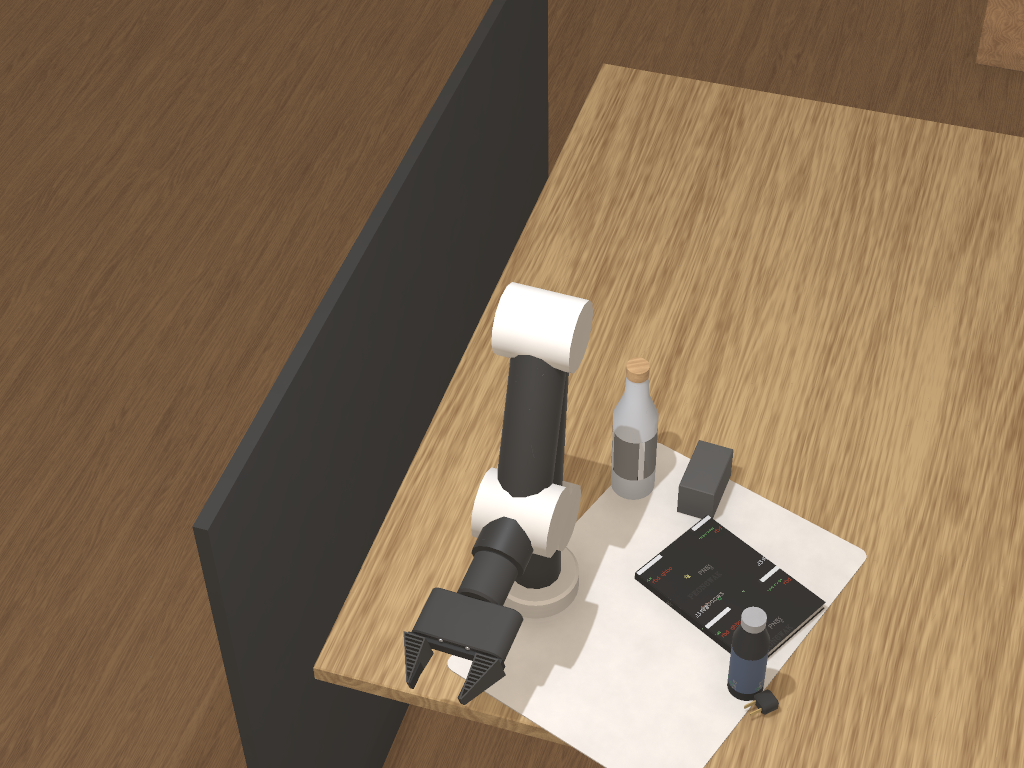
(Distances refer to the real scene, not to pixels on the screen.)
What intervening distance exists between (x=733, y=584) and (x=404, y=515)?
0.456m

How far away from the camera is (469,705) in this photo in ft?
7.410

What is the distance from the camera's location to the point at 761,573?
2.373 metres

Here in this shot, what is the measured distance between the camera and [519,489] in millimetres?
2103

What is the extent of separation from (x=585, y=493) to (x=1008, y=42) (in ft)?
8.106

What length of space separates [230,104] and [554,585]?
8.063 feet

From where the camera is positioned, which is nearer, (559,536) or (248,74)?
(559,536)

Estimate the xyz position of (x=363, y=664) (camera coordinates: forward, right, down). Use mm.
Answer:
(2304, -188, 356)

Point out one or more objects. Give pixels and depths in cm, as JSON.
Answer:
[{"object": "block", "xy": [705, 480], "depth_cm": 242.9}]

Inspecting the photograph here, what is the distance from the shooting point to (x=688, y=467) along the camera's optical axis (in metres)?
2.446

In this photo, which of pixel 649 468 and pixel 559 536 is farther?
pixel 649 468

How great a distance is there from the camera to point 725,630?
7.583ft

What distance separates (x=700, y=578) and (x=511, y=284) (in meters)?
0.526

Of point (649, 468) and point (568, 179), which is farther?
point (568, 179)

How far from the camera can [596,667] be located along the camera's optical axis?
7.519ft

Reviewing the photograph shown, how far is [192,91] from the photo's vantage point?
451.9cm

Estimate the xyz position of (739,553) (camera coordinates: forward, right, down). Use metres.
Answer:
(2.397, 0.300, 0.224)

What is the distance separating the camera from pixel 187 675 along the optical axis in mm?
3302
